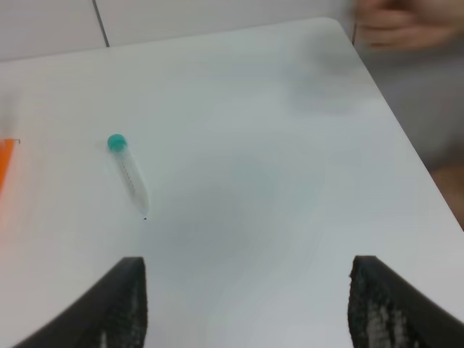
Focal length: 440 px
* **the teal cap lateral side vs the fingertips:** left
* **approach-axis distance from the jaw tips to the teal cap:** 418 mm
